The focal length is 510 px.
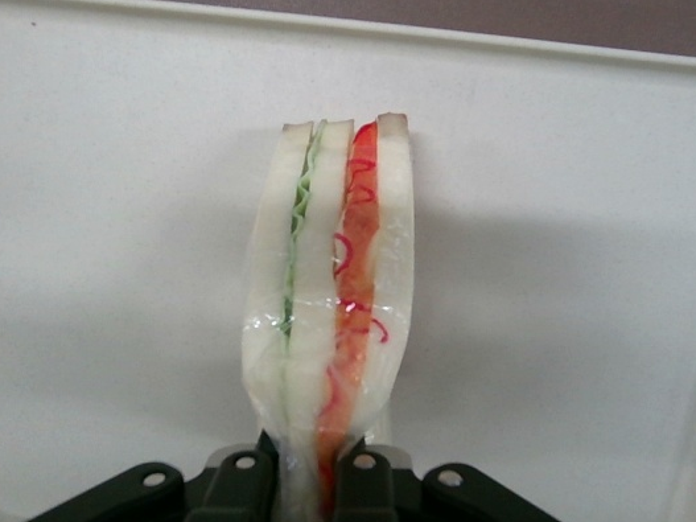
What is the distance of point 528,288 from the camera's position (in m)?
0.234

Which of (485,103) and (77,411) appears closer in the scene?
(485,103)

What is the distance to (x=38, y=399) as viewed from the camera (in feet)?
0.815

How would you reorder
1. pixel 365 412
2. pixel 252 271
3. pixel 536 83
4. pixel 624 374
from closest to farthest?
1. pixel 365 412
2. pixel 252 271
3. pixel 536 83
4. pixel 624 374

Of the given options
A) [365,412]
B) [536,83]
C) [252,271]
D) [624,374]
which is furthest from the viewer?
[624,374]

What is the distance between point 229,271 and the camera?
0.762 ft

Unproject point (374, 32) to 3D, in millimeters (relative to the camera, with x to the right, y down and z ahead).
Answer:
(11, -92, 206)

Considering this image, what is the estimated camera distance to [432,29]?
204 millimetres

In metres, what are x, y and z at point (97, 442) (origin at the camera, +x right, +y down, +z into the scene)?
(-0.124, 0.089, 0.254)

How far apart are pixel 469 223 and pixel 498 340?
0.058 m

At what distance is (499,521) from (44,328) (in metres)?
0.223

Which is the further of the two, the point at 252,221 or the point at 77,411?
the point at 77,411

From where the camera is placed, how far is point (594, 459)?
257mm

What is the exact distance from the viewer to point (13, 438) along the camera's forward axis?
254 mm

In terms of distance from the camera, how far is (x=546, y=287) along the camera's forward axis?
234mm

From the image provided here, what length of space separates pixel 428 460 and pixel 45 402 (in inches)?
7.45

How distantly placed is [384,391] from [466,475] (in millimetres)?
34

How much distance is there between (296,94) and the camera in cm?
21.3

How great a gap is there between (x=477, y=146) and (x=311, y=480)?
6.01 inches

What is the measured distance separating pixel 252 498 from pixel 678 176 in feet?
0.718

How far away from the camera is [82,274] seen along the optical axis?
0.233m

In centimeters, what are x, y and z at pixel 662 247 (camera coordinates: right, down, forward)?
(14.3, -0.6, 22.9)

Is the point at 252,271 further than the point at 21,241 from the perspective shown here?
No
